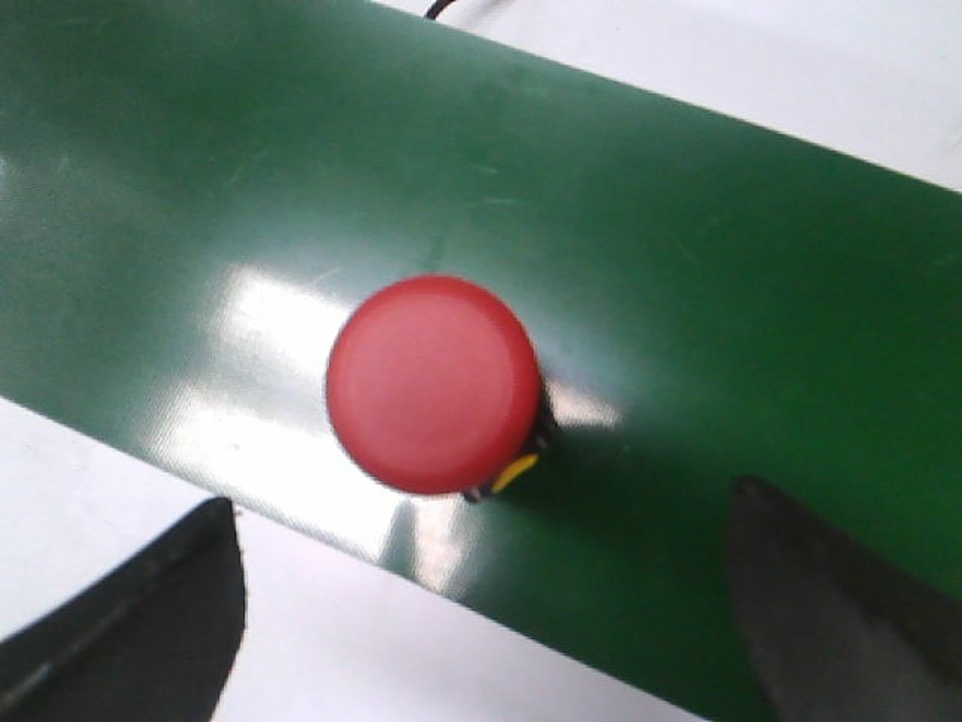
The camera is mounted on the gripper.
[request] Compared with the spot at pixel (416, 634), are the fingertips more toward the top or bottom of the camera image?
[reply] top
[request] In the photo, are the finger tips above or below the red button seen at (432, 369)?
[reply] below
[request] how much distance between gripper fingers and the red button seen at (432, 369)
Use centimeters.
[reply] roughly 3.1 centimeters
